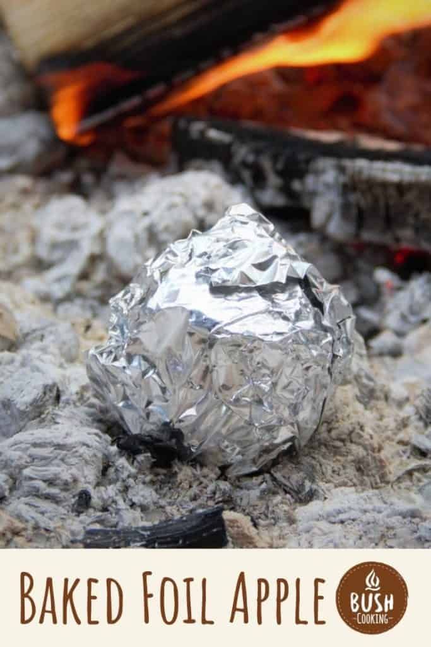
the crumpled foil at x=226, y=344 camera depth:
16 inches
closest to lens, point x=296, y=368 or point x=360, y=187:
point x=296, y=368
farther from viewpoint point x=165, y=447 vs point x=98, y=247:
point x=98, y=247
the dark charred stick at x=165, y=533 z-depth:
16 inches
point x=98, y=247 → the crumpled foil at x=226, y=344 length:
7 inches
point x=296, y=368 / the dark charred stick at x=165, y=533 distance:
3 inches
